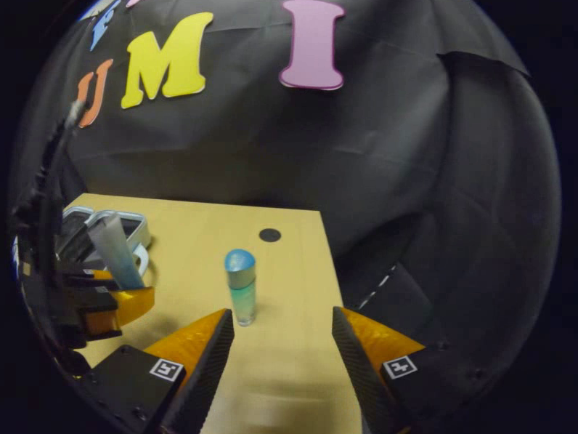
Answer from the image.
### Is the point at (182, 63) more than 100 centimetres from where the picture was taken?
nope

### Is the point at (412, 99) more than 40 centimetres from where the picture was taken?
yep

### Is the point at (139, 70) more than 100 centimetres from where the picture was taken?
nope

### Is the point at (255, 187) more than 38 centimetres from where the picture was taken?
yep

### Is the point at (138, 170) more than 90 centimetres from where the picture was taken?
nope

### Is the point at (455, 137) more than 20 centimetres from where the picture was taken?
yep

